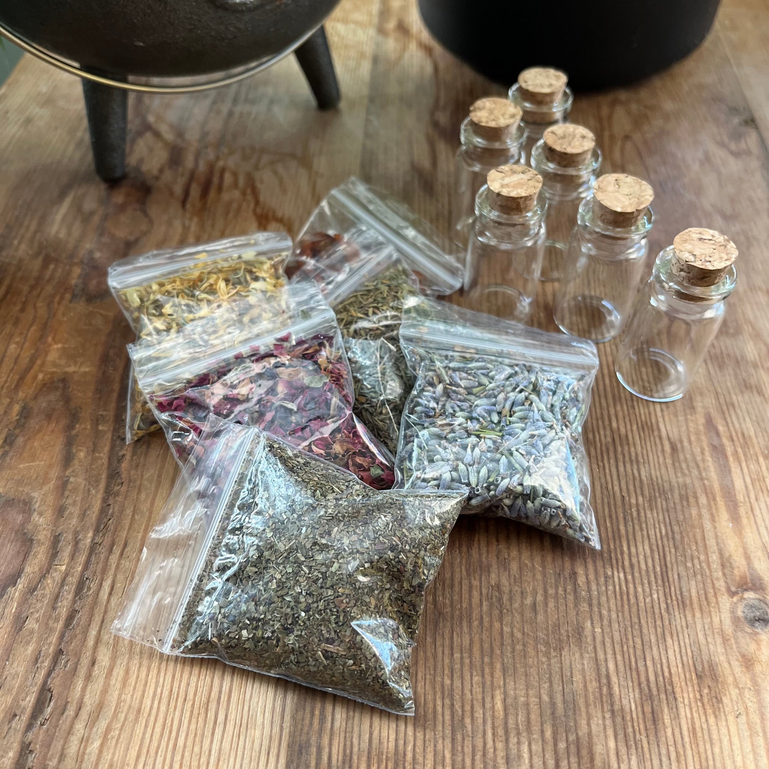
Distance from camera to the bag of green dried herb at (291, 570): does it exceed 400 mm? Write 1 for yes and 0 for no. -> 0
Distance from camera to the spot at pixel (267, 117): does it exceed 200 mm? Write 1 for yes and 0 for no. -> 1
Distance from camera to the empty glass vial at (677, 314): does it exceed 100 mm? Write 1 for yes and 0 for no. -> 1
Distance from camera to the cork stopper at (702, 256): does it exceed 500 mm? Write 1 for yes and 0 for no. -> 0
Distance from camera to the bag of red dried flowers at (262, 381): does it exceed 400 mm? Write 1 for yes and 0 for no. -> 0
